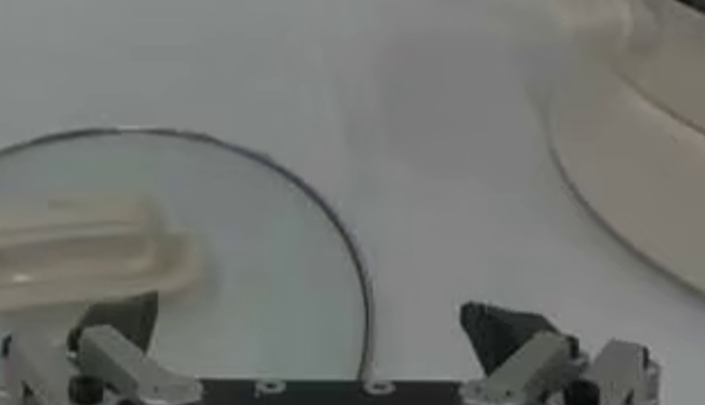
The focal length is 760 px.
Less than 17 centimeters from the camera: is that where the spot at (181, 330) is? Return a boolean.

false

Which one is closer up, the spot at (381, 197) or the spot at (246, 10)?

the spot at (381, 197)

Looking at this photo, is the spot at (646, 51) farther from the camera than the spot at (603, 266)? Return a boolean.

false

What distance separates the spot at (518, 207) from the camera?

45.3 centimeters

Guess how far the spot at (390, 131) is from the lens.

50.0 centimeters

